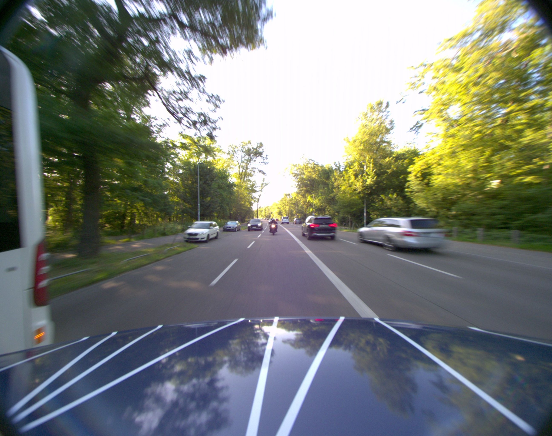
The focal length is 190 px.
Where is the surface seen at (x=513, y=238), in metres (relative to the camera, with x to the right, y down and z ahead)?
(11.91, 0.91, 9.76)

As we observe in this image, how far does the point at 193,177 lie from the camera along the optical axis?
27.2 m

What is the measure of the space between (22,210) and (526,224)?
17.6 metres

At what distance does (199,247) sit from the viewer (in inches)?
484

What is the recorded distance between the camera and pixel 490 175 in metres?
15.4

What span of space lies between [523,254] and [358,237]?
839 cm

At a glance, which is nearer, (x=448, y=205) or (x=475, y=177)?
(x=475, y=177)

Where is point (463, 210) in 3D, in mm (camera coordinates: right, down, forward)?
(12293, -655, 12794)

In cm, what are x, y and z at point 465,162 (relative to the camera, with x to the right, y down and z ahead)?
(1405, -428, 1444)

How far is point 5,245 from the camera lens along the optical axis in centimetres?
137

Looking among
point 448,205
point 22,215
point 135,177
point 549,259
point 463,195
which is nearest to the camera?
point 22,215

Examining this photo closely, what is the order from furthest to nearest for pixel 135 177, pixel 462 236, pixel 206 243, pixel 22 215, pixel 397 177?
1. pixel 397 177
2. pixel 206 243
3. pixel 135 177
4. pixel 462 236
5. pixel 22 215

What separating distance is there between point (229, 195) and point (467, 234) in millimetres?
39679

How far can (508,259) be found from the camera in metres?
7.20

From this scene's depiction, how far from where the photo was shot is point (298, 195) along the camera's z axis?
65.2 meters

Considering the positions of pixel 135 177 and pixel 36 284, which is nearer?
pixel 36 284

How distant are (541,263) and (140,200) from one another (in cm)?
1852

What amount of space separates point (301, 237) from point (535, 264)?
1186 cm

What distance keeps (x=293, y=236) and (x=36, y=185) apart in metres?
15.7

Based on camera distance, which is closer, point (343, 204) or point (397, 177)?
point (343, 204)

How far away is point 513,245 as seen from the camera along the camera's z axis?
9.80 meters

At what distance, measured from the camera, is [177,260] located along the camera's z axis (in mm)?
8462

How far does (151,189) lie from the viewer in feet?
69.5
